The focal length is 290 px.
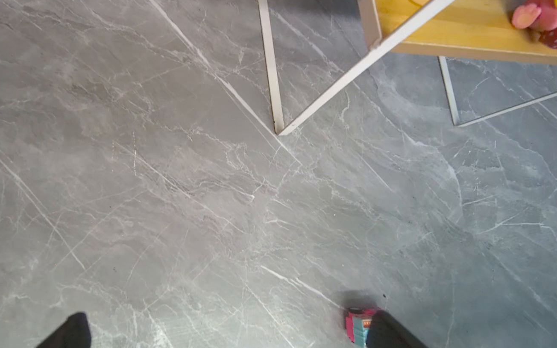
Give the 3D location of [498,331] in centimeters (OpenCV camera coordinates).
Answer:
(27.0, 18.4, 41.9)

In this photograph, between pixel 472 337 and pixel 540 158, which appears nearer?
pixel 472 337

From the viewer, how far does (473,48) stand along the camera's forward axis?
22.3 cm

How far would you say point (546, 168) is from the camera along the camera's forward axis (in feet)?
1.73

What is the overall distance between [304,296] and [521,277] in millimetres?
331

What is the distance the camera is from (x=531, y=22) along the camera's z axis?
0.24 meters

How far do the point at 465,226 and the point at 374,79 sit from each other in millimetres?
219

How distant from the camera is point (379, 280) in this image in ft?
1.17

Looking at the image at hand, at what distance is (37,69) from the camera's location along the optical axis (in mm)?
233

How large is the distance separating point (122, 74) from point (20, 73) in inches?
3.47

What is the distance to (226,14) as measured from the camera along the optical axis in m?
0.33

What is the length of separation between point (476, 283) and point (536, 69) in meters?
0.39

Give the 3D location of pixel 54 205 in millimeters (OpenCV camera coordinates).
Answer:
(-195, 26, 224)

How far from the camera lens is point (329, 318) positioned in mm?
320

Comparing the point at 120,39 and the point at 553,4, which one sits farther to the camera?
the point at 120,39

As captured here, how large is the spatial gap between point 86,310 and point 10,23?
0.843ft

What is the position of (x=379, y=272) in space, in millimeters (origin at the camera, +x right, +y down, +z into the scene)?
(111, 105, 357)

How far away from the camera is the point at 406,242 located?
382mm

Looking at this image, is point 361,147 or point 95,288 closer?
point 95,288

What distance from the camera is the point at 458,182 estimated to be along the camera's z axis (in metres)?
0.44

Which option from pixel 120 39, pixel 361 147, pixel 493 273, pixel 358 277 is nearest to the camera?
pixel 120 39

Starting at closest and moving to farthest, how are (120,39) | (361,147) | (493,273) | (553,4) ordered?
(553,4) → (120,39) → (361,147) → (493,273)

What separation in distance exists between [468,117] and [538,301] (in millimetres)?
250
